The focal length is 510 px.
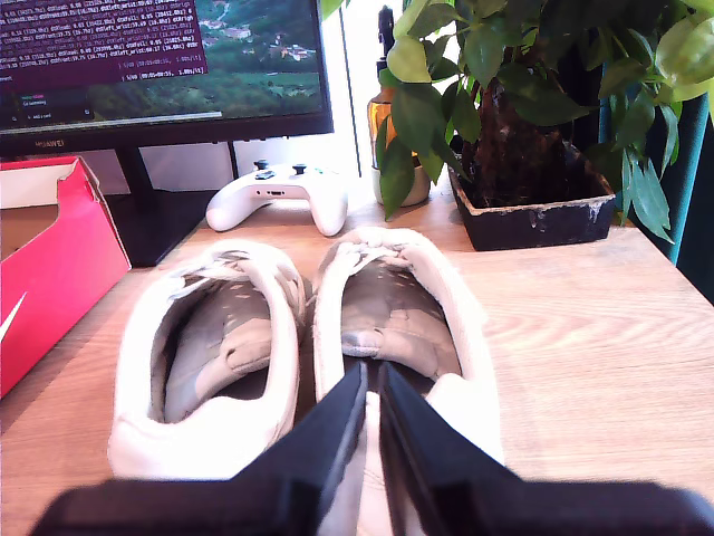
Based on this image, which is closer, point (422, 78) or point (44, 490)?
point (44, 490)

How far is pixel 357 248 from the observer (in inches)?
10.62

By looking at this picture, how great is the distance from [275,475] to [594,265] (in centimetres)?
38.1

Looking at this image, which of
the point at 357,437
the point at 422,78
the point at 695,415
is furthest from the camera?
the point at 422,78

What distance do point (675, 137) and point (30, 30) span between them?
55.0cm

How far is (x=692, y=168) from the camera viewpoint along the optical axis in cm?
49.9

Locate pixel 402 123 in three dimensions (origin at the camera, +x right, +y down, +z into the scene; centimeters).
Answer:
(3.1, -11.9, 41.6)

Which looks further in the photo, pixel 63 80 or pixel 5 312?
pixel 63 80

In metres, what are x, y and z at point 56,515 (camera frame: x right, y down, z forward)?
(-0.032, 0.026, 0.054)

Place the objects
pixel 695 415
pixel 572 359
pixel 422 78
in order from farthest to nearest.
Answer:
pixel 422 78 → pixel 572 359 → pixel 695 415

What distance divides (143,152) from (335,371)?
0.501 metres

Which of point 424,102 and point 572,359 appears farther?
point 424,102

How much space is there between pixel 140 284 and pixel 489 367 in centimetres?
36.0

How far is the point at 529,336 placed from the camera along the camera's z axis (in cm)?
34.2

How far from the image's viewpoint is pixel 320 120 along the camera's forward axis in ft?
1.407

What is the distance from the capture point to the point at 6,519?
0.876 ft

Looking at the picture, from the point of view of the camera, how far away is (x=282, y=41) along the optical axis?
406mm

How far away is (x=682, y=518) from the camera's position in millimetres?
52

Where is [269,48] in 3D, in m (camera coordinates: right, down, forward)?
(-0.076, -0.177, 0.409)

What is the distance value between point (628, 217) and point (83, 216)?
0.466m

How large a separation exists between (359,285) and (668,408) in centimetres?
18.1

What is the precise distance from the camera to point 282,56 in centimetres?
41.1

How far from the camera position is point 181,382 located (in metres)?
0.267
